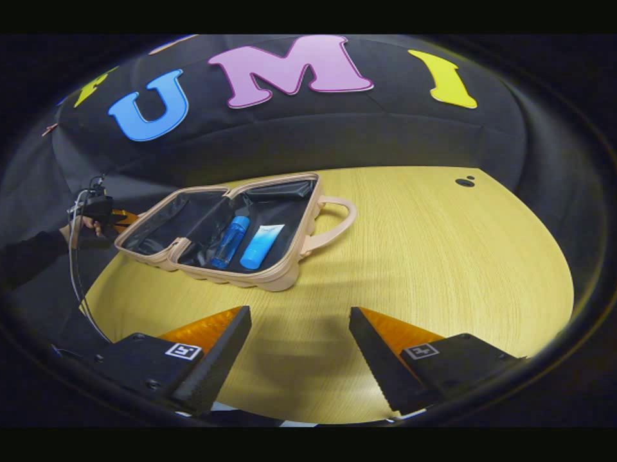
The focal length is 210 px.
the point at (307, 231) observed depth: 0.34 m
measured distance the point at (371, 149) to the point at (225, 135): 0.42 m
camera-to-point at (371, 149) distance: 0.53 m
